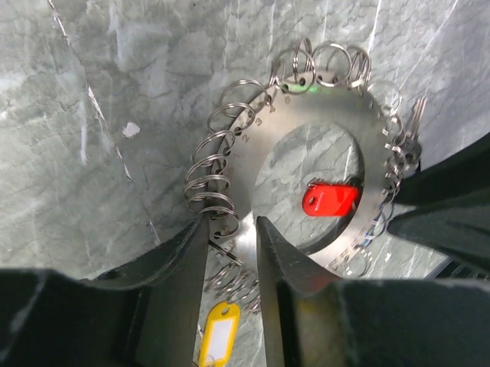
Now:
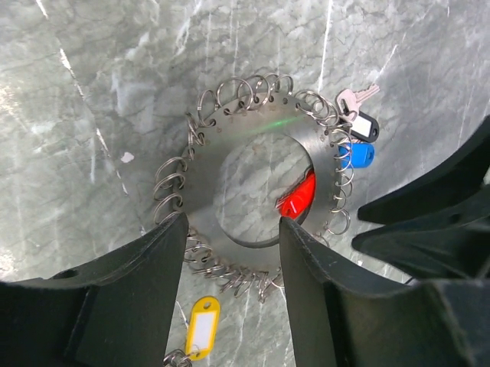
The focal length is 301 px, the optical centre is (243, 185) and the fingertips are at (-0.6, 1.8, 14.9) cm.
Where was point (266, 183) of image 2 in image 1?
[301, 165]
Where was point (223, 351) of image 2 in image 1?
[241, 358]
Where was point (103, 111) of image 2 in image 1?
[97, 62]
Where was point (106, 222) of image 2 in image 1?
[103, 216]
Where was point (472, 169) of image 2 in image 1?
out of view
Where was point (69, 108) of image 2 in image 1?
[46, 55]
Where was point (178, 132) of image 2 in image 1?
[199, 97]
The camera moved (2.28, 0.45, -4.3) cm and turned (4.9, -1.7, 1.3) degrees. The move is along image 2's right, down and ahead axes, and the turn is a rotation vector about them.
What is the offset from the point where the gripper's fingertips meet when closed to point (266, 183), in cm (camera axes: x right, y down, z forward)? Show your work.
Same point in image 1: (301, 165)
Lens distortion: small
Without the rotation = (301, 165) rotated by (-4.9, 1.7, -1.3) degrees = (310, 189)
Disparity in x = 310 - 266 = 44 px
Pixels from centre = 310 - 243 = 67 px
Depth = (focal length × move right - pixels from centre × move ahead) / disparity = (301 × 2.28 - 67 × (-4.3)) / 44 = (686.28 - (-288.1)) / 44 = 974.38 / 44 = 22.1 cm
Right of the camera = (x - centre x) × depth / focal length = (266 - 243) × 22.1 / 301 = 1.7 cm
Down from the camera = (y - centre y) × depth / focal length = (183 - 185) × 22.1 / 301 = -0.1 cm
Offset = (right, down, depth) - fingertips = (1.7, -0.1, 22.1) - (-0.6, 1.8, 14.9) = (2.3, -1.9, 7.2) cm
Would the fingertips close on that exact spot? no
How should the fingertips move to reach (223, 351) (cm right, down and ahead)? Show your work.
Same point in image 1: (241, 358)
Lens distortion: small
Without the rotation = (241, 358) rotated by (-4.9, 1.7, -1.3) degrees = (255, 394)
Disparity in y = 394 - 351 = 43 px
Pixels from centre = 394 - 185 = 209 px
Depth = (focal length × move down - pixels from centre × move ahead) / disparity = (301 × 0.45 - 209 × (-4.3)) / 43 = (135.45 - (-898.7)) / 43 = 1034.15 / 43 = 24.1 cm
Right of the camera ≈ -1.6 cm
Down from the camera ≈ 13.5 cm
Offset = (right, down, depth) - fingertips = (-1.6, 13.5, 24.1) - (-0.6, 1.8, 14.9) = (-1.0, 11.7, 9.2) cm
Would the fingertips close on that exact spot? no
